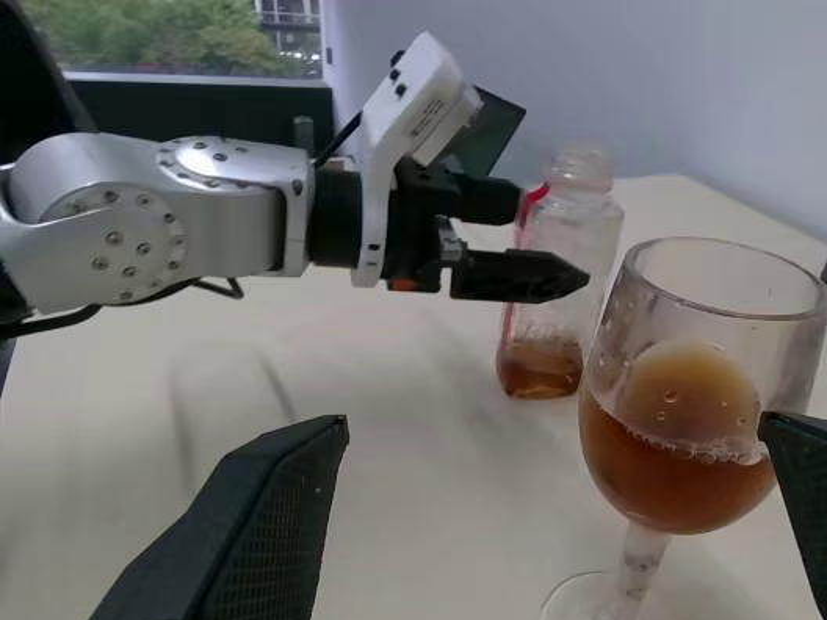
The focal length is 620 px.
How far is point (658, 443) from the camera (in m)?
0.18
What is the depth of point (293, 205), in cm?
28.4
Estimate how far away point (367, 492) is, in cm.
31.1
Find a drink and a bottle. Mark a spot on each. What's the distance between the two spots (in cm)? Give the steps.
Drink: pixel (674, 461), depth ≈ 18.1 cm
Bottle: pixel (572, 218), depth ≈ 34.3 cm
Offset across the image ≈ 11.3 cm
Depth offset = 34.3 - 18.1 = 16.2 cm
Distance = sqrt(offset across the image^2 + depth offset^2) = sqrt(11.3^2 + 16.2^2) = 19.8 cm
